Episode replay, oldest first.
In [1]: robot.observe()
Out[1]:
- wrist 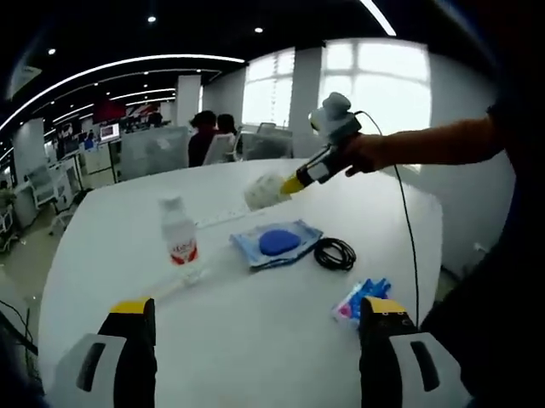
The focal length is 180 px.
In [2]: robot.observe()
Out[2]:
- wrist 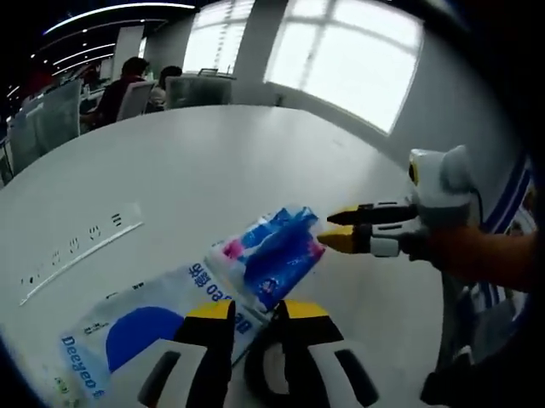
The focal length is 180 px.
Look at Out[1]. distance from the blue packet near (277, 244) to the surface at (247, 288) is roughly 14 centimetres
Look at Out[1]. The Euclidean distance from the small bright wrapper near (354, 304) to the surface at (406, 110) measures 258 centimetres.
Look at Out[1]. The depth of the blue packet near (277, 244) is 42 centimetres.
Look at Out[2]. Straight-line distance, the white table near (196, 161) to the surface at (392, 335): 49 centimetres.
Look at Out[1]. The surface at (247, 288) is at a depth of 32 centimetres.
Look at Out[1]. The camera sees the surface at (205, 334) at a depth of 23 centimetres.
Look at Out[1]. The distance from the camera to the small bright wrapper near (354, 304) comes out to 29 centimetres.
